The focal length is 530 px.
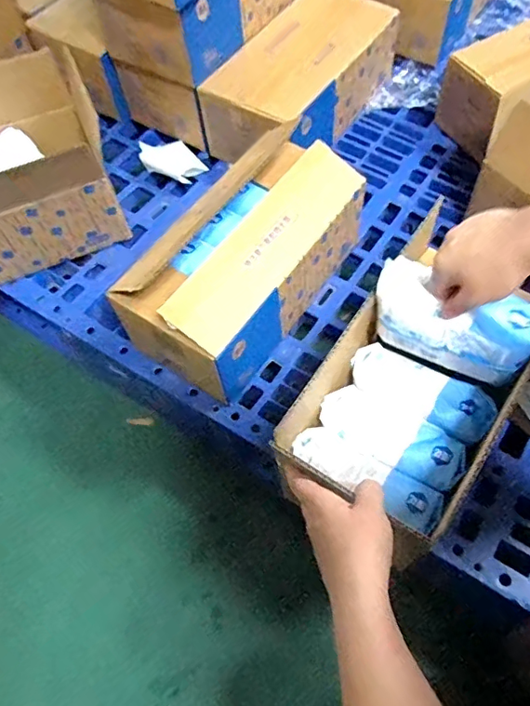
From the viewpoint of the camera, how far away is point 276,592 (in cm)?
71.6

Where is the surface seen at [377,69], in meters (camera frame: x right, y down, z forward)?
(0.192, -0.472, 0.921)

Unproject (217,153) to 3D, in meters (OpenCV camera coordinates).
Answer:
(-0.074, -0.317, 0.896)

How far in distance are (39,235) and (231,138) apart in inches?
12.76

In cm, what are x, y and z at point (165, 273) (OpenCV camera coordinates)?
(-11.7, -9.1, 65.3)

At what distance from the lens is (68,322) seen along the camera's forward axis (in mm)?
751

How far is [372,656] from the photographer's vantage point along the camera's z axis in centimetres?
32.3

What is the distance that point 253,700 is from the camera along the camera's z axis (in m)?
0.63

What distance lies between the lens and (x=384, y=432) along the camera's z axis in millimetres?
544

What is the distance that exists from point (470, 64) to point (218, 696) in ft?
3.12

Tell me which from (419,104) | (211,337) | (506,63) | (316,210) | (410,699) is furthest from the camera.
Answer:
(419,104)

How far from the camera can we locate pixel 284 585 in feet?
2.37

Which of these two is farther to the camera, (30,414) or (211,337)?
(30,414)

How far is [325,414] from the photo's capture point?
0.57m

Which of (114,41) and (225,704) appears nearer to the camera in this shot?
(225,704)

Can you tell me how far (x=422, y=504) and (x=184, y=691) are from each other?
15.94 inches

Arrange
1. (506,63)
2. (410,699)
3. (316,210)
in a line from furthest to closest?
(506,63), (316,210), (410,699)

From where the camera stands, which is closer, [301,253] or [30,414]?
[301,253]

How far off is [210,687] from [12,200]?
662mm

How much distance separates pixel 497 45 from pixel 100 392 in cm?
81.5

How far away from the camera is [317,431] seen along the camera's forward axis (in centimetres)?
55.7

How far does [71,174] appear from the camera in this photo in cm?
72.3

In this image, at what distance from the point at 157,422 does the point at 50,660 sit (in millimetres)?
363
